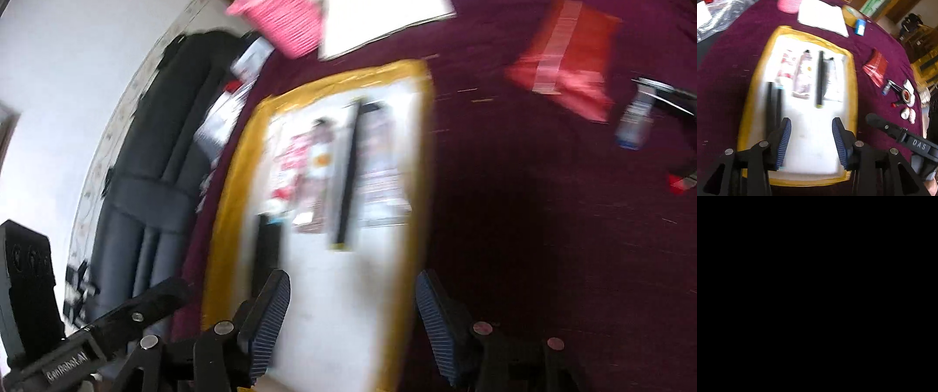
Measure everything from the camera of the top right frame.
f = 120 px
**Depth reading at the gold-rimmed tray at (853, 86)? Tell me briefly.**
10.0 inches from the camera.

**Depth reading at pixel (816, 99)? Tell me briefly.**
9.6 inches from the camera.

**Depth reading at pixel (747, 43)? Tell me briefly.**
8.9 inches from the camera.

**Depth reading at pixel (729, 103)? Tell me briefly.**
7.0 inches from the camera.

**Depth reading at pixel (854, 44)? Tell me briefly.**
15.2 inches from the camera.

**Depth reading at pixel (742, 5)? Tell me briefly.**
20.9 inches from the camera.

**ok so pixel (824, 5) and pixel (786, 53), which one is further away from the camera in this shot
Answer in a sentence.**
Pixel (824, 5) is further away.

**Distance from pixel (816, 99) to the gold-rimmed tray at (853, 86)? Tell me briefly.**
roughly 3.4 inches

